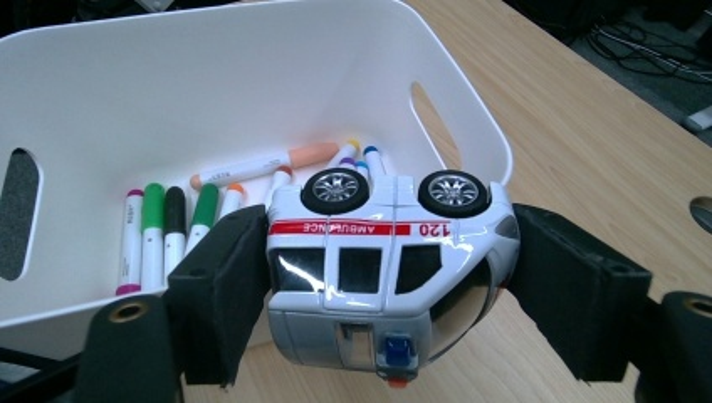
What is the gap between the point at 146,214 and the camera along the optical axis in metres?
0.29

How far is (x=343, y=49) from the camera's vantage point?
27.8 cm

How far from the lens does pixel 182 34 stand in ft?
0.79

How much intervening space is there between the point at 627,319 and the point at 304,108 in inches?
11.10

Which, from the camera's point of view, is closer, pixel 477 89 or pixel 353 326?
pixel 353 326

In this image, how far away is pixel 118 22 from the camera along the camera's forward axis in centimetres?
22.3

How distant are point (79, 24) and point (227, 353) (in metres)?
0.25

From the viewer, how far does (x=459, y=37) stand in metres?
0.48

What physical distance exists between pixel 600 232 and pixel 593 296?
0.31m

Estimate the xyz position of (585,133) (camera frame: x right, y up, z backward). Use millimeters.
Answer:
(249, 74, -393)

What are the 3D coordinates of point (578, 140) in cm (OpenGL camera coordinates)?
(23.8, 6.5, -38.7)

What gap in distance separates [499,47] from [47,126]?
47.5 cm

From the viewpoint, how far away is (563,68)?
1.488ft

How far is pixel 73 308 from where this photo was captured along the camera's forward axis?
0.416ft

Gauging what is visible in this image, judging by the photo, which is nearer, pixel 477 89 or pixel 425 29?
pixel 425 29

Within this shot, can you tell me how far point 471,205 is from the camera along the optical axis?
8.7cm

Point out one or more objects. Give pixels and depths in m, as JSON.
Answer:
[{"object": "white toy ambulance", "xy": [382, 272], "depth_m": 0.080}]

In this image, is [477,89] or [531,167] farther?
[477,89]
